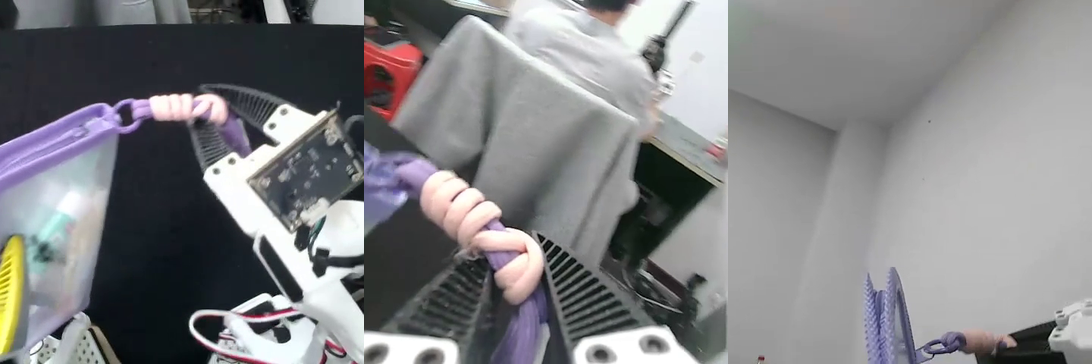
From the camera's point of view, is pixel (609, 148) more than 100 cm away? Reply YES or NO. NO
Give me the range from the camera to pixel (644, 280). Report lengths in centimeters. About 178 cm
distance camera pixel (513, 146)
Report lengths in centimeters. About 77 cm
how much further back is pixel (629, 218) compared to pixel (525, 192)
Report lengths in centimeters. About 99 cm
Is pixel (456, 191) nearer the camera than pixel (531, 286), or is it the reverse? Pixel (531, 286)
For the log: distance between pixel (513, 146) and pixel (531, 286)? Report lengths in centimeters. About 67 cm
